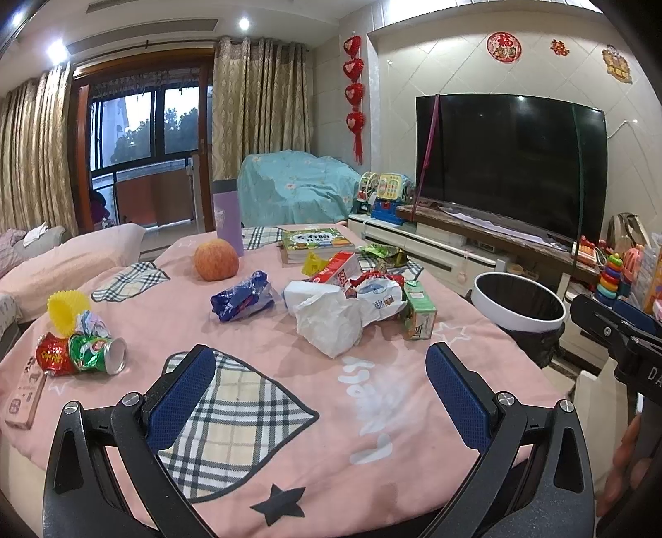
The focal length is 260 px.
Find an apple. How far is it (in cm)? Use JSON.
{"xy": [217, 261], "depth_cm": 47.8}
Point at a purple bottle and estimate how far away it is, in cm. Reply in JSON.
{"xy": [228, 217], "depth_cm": 56.2}
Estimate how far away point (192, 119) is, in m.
2.97
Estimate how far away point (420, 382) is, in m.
0.25
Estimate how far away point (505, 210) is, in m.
1.08
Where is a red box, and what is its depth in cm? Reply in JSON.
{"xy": [337, 269], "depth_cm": 39.2}
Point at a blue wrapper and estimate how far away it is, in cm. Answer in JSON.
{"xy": [242, 296], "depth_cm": 35.7}
